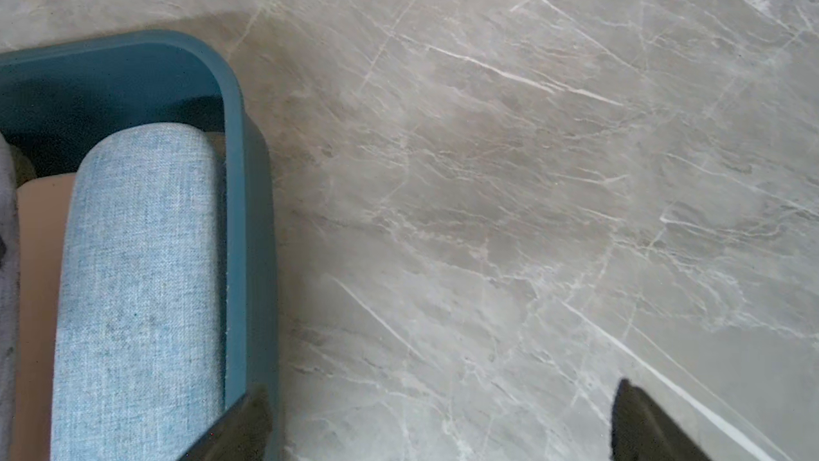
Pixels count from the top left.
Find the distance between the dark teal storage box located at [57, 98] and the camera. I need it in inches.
9.1 in.
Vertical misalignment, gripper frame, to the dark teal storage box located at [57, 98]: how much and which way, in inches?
Up: 0.7 in.
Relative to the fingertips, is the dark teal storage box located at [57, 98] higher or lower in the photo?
Higher.
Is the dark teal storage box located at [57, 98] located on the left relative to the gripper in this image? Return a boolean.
True
